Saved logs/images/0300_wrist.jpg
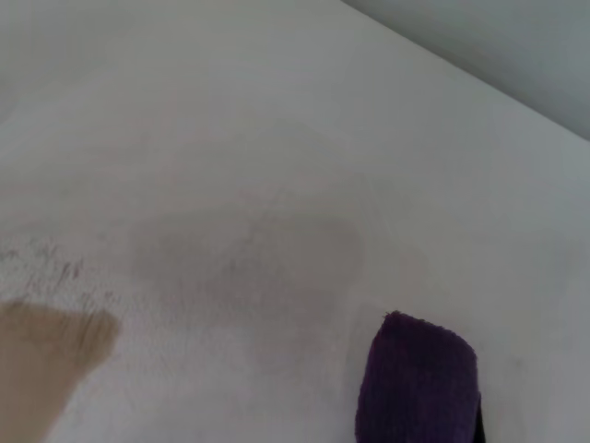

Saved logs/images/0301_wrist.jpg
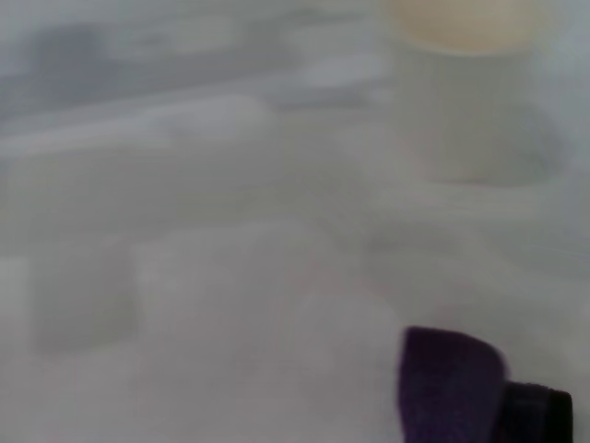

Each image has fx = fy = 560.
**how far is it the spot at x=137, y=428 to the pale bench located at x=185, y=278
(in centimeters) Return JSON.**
{"estimate_cm": 6.9}

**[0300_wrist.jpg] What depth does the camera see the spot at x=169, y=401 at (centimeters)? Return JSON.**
{"estimate_cm": 22.7}

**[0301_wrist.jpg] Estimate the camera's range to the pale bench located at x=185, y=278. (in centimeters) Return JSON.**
{"estimate_cm": 26.8}

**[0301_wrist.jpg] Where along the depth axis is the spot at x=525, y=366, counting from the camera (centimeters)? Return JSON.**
{"estimate_cm": 24.0}

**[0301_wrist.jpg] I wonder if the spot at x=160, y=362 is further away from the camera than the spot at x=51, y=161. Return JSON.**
{"estimate": false}

